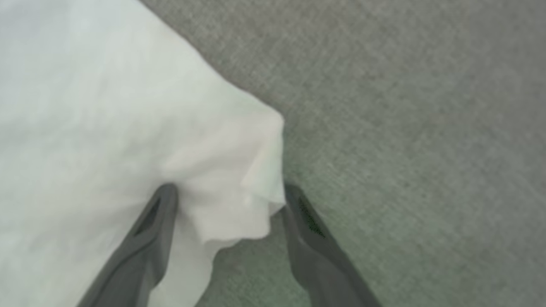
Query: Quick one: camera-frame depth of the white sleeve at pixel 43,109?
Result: 0.077 m
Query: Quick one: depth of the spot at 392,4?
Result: 0.101 m
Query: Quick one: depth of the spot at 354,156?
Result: 0.100 m
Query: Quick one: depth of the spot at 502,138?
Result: 0.117 m
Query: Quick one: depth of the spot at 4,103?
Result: 0.075 m
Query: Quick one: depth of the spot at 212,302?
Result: 0.092 m
